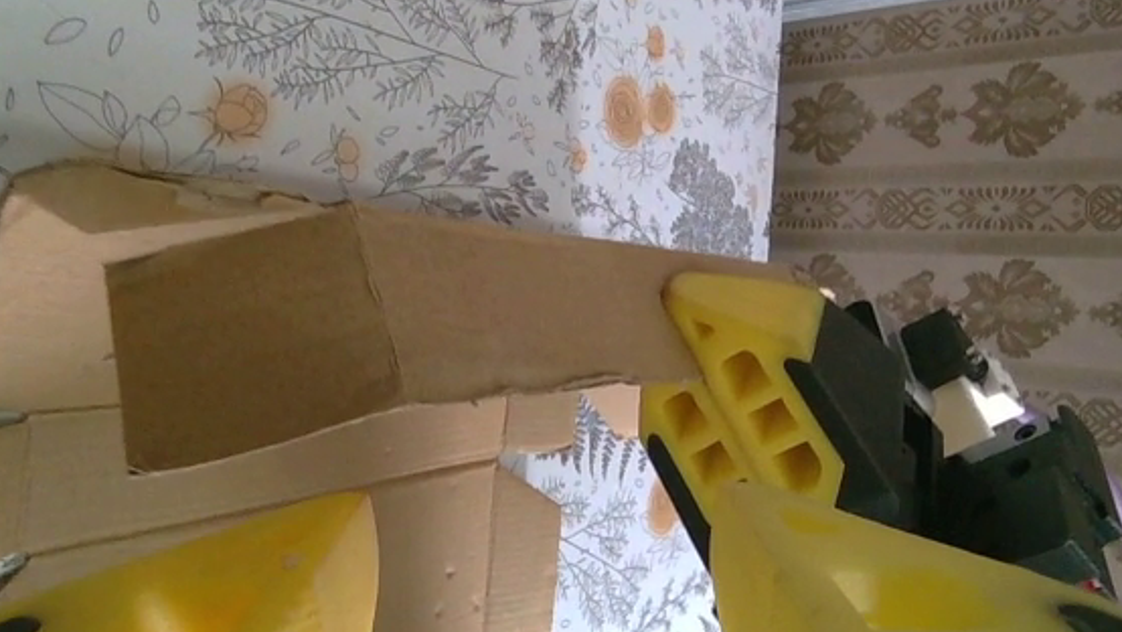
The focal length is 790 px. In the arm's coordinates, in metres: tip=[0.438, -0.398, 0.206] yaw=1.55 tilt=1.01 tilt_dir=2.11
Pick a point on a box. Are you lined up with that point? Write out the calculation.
Box: at (215, 353)
Going straight down, the gripper lands at: (12, 394)
Error right in the image ≈ -0.011 m (measured parallel to the ground, though from here the point appears right of the landing spot)
Error up in the image ≈ 0.019 m
Image right, in the arm's axes = (cos(yaw), sin(yaw)) = (cos(1.55), sin(1.55)) = (0.021, 1.000)
Image up, in the arm's axes = (-sin(yaw), cos(yaw)) = (-1.000, 0.021)
Move = error right × image right + error up × image up = -0.011 × (0.021, 1.000) + 0.019 × (-1.000, 0.021) = (-0.019, -0.011) m
New position = tip + move = (0.438, -0.398) + (-0.019, -0.011) = (0.419, -0.409) m
Distance to move = √((-0.019)² + (-0.011)²) = 0.022 m
Lined up (within 0.02 m)? 0.022 ≥ 0.02, so no
